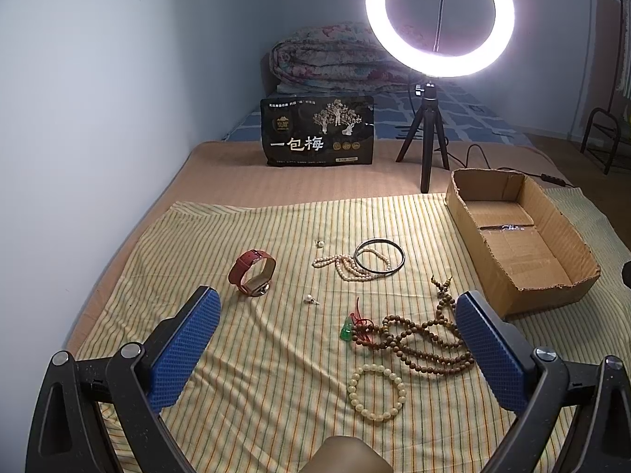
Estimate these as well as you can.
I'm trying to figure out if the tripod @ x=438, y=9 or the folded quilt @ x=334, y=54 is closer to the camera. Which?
The tripod.
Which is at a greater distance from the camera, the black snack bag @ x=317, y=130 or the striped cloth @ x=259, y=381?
The black snack bag.
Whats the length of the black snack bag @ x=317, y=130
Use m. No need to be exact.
0.24 m.
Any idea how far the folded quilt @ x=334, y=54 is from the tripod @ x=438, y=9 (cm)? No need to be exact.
83 cm.
